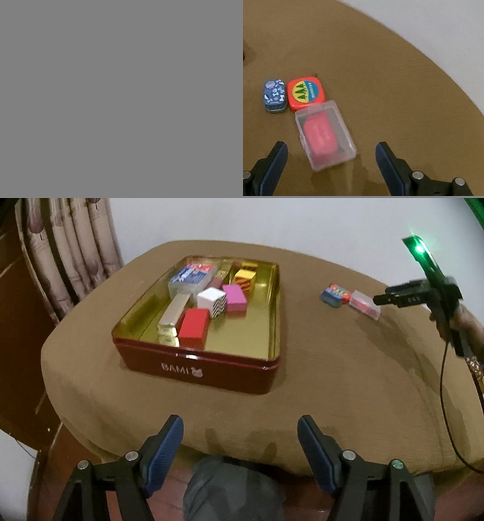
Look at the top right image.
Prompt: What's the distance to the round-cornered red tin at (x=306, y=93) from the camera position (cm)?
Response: 18.5

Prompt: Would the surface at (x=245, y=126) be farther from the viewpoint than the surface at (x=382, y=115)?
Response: no

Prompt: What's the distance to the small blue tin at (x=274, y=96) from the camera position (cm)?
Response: 16.8

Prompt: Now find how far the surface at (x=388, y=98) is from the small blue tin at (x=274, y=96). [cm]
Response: 16.8

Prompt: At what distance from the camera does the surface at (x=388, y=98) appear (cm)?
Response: 24.9

